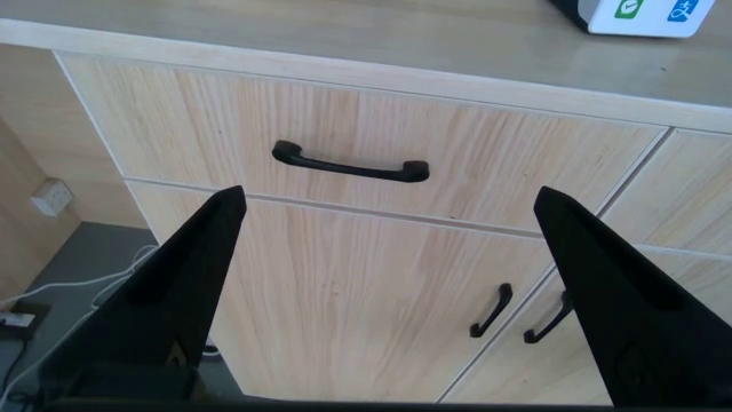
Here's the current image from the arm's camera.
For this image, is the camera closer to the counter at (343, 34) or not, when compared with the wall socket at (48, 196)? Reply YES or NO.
YES.
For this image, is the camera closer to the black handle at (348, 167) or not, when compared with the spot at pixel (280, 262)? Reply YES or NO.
YES.
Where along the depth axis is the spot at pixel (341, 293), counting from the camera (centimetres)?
47.1 centimetres.
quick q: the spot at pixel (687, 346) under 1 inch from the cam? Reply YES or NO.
NO.
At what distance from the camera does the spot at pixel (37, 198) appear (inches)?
42.9 inches.
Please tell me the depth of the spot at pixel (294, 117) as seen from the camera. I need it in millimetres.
274 millimetres.
